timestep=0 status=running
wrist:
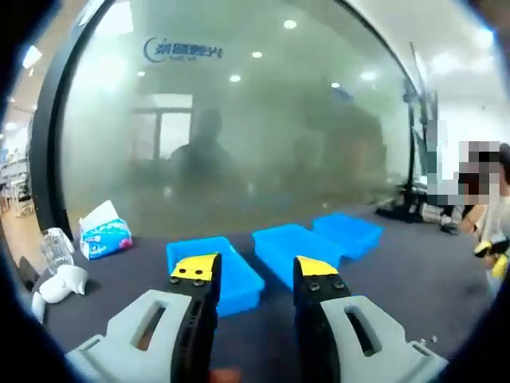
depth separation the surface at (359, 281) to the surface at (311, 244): 8.7 centimetres
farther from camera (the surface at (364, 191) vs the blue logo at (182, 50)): the surface at (364, 191)
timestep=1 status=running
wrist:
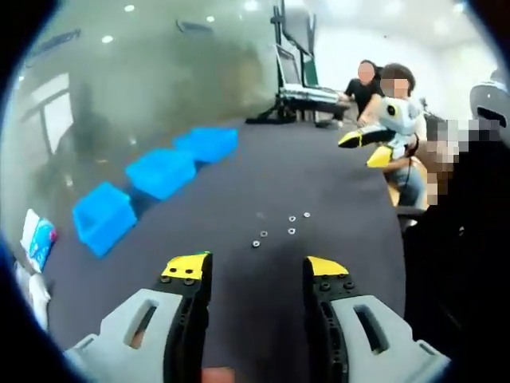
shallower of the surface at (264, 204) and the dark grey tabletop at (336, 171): the surface at (264, 204)
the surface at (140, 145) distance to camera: 46.3 centimetres
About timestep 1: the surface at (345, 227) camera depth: 21.6 centimetres
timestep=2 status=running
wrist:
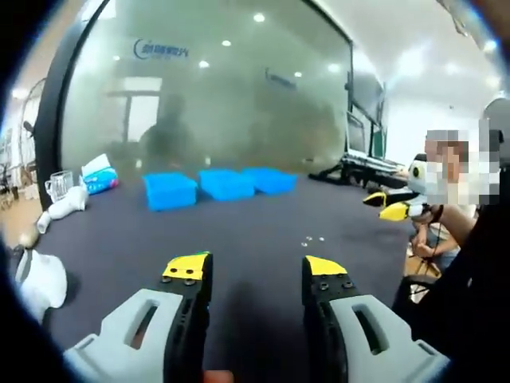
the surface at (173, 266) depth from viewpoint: 7.7 centimetres
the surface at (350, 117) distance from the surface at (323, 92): 37.4 centimetres
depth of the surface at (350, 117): 79.6 centimetres
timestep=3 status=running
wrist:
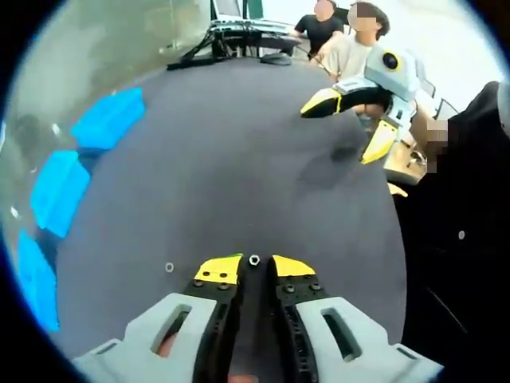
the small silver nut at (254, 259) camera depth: 12.4 centimetres
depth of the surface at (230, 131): 22.8 centimetres
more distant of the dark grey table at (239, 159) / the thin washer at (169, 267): the dark grey table
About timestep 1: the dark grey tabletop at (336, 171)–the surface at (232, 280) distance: 29.8 centimetres
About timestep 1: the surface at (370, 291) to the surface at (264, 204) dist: 20.2 centimetres
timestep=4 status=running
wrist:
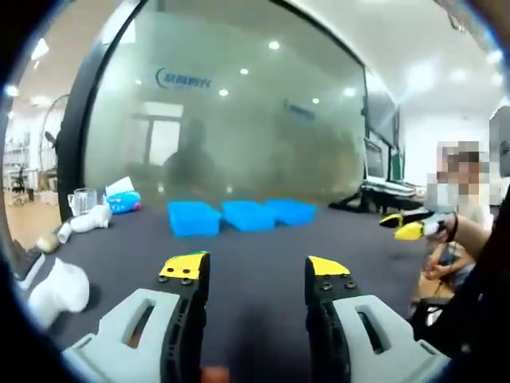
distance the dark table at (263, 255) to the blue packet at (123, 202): 47.5 centimetres
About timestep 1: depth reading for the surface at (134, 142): 43.9 centimetres
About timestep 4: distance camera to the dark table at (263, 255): 35.7 centimetres
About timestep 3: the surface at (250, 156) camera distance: 19.5 centimetres
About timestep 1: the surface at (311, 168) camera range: 36.5 centimetres
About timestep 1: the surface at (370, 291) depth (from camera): 13.1 centimetres
